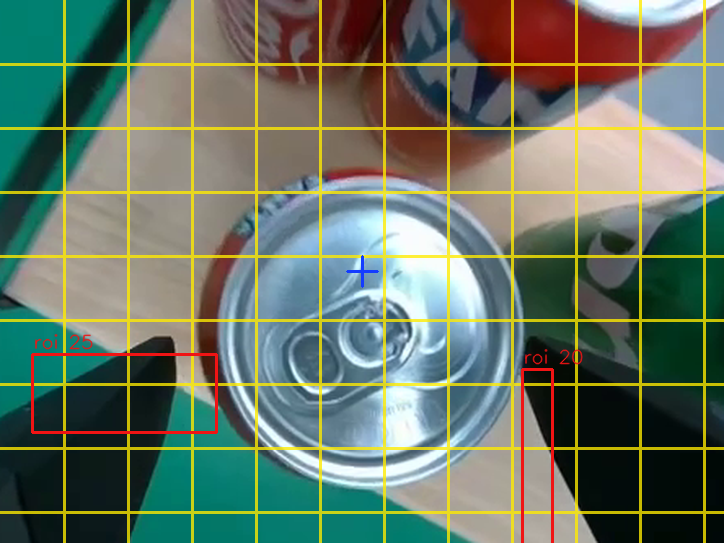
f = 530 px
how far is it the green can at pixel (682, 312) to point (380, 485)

7 cm

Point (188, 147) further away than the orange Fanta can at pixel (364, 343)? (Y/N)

Y

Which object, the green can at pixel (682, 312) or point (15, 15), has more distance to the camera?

Point (15, 15)

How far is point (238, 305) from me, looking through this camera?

9 cm

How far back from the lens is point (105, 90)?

18 cm

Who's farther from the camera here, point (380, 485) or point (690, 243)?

Point (690, 243)

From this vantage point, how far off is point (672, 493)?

7 cm

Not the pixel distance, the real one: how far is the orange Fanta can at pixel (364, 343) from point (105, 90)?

14 cm

